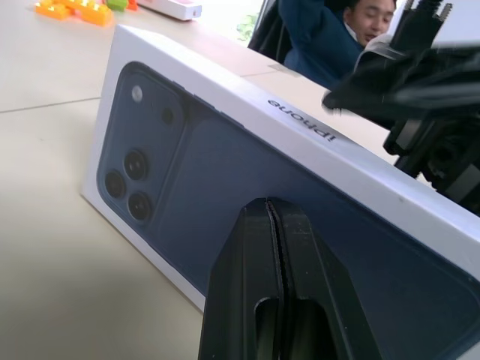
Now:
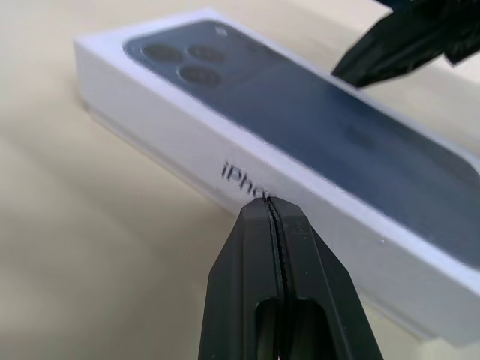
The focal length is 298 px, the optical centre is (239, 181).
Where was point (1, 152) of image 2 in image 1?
[83, 210]
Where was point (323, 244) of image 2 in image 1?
on the gripper
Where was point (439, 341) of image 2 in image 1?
out of view
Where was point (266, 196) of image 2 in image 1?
on the gripper
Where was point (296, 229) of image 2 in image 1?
on the gripper
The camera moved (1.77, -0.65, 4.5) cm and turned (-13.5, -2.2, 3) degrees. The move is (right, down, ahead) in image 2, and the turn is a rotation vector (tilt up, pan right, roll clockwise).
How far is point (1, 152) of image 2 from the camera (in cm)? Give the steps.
Match in image 1: (83, 210)
Lens distortion: small
With the camera's turn undone = (83, 210) rotated by (13.5, 2.2, -3) degrees = (97, 147)
Parallax in x = 97 − 1 = 96 px
Pixels from centre = 97 − 239 = -142 px
Depth = (focal length × move right − pixels from centre × move ahead) / parallax = (298 × 1.77 − (-142) × 4.5) / 96 = (527.46 − (-639)) / 96 = 1166.46 / 96 = 12.2 cm
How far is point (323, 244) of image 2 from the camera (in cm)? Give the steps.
Match in image 1: it moves with the camera, so can't triangulate
Estimated depth ≈ 7.1 cm
